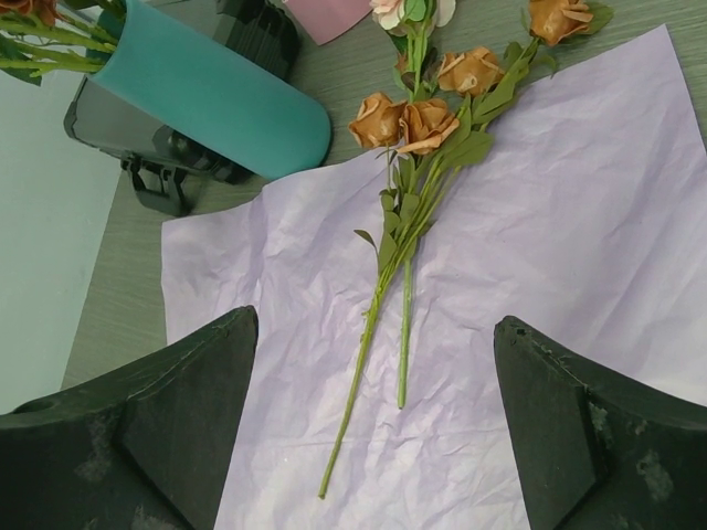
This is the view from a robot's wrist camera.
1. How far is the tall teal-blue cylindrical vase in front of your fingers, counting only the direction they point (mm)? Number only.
279
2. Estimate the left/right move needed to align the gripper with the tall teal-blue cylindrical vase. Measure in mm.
left: 159
